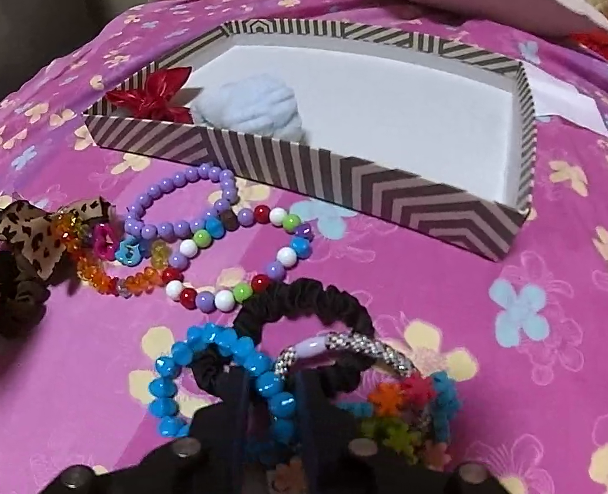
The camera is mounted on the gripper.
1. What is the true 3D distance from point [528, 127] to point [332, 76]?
0.181 m.
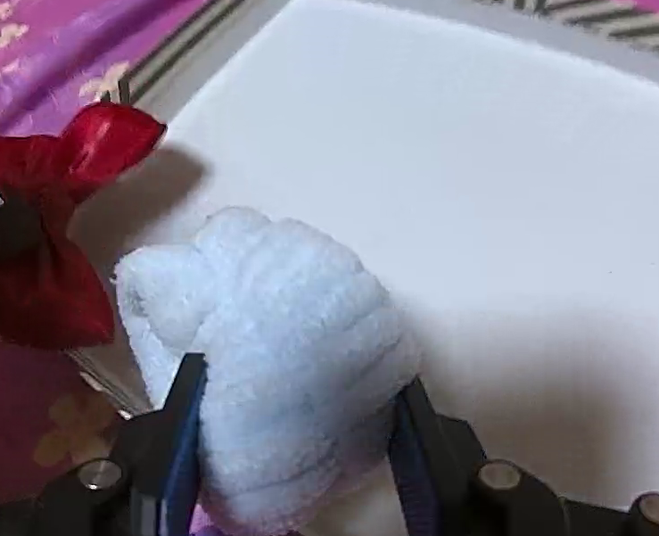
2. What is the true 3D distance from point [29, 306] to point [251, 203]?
0.096 m.
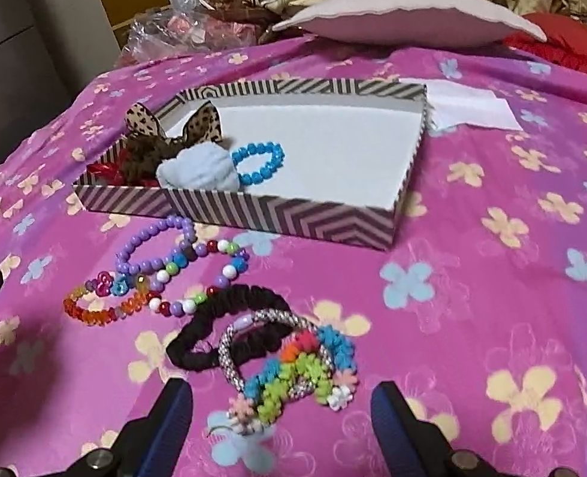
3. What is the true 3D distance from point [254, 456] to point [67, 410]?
0.136 m.
